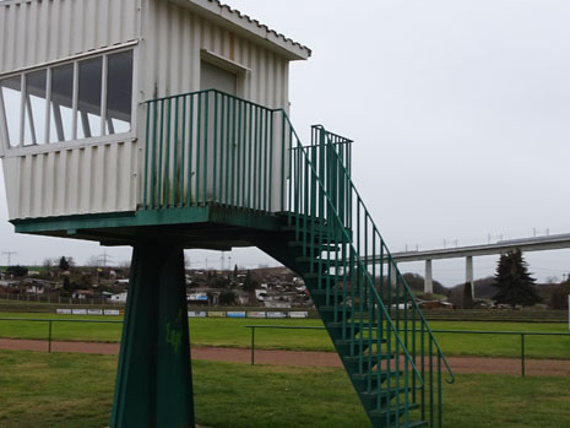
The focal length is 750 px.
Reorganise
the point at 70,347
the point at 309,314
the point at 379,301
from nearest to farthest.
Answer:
the point at 379,301, the point at 70,347, the point at 309,314

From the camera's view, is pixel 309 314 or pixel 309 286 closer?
pixel 309 286

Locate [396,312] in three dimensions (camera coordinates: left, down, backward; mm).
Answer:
(-1314, 1166, -9061)

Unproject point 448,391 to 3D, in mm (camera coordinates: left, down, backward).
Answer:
(-3547, 3895, -16734)

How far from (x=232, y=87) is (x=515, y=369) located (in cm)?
1480

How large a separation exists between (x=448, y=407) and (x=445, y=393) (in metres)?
2.13

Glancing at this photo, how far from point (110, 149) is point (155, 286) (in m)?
2.45

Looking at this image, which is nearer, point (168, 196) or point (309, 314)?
point (168, 196)

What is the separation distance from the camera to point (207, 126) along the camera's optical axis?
9.50 metres

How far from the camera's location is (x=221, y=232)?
414 inches

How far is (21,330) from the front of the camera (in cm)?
4106

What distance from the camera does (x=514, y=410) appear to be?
1440cm

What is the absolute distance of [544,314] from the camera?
208ft

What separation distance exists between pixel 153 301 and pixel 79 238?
1.48m

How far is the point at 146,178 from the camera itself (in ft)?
31.7

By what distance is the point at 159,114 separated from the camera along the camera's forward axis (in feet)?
31.7

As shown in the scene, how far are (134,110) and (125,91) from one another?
1.95ft

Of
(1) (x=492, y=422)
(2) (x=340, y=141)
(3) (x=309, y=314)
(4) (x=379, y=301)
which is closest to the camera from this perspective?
(4) (x=379, y=301)

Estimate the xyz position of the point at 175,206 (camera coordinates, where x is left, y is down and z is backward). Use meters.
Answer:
(1.37, -0.09, -9.33)

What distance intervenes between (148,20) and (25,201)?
319 cm

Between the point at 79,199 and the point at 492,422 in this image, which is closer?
the point at 79,199

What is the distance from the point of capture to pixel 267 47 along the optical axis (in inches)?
472

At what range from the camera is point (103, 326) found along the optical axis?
161ft
